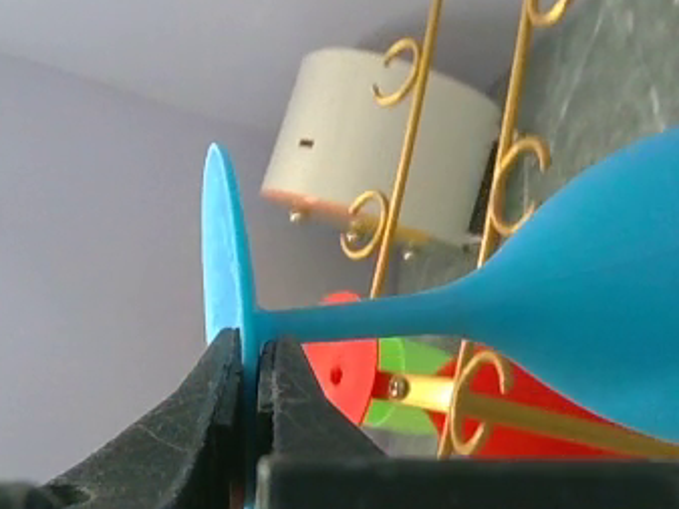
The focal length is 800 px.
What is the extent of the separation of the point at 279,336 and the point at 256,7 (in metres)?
0.835

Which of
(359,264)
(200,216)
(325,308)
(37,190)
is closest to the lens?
(325,308)

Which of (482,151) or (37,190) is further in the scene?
(37,190)

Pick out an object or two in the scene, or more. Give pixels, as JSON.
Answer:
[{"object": "rack", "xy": [518, 43]}]

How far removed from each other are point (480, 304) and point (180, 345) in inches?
33.45

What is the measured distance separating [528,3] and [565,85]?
59.6 cm

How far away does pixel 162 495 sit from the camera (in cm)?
7.3

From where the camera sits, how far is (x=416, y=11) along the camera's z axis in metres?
0.911

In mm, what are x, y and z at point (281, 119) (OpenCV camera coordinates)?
(-84, -190, 1117)

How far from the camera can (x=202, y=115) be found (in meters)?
1.116

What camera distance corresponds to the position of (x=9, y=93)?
3.278ft

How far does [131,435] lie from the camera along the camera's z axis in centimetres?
9.5

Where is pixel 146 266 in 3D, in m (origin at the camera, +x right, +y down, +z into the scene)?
(-0.247, 0.015, 0.996)

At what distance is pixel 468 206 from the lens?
2.907ft

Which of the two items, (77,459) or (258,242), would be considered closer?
(77,459)

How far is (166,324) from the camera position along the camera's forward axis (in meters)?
0.980

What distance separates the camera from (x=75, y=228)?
38.33 inches

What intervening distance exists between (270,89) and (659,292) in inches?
37.26
